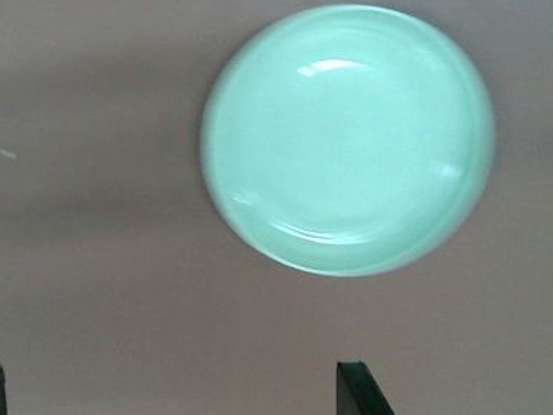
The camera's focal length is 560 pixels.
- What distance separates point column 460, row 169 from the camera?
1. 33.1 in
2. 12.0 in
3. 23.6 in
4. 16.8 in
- 4. 16.8 in
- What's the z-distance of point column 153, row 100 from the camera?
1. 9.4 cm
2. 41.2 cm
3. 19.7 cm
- 2. 41.2 cm
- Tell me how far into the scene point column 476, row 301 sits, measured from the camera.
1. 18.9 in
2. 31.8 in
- 1. 18.9 in
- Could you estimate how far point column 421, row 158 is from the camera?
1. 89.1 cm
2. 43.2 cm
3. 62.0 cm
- 2. 43.2 cm
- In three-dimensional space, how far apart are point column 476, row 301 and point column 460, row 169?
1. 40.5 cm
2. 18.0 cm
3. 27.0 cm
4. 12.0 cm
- 4. 12.0 cm
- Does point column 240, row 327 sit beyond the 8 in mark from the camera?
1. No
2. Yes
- 2. Yes
